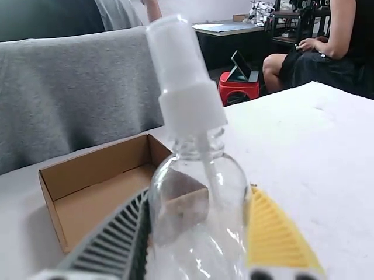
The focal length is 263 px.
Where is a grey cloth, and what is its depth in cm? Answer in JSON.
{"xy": [70, 87], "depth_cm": 43.8}
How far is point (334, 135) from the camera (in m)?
0.461
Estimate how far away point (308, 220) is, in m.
0.306
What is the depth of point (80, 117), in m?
0.469
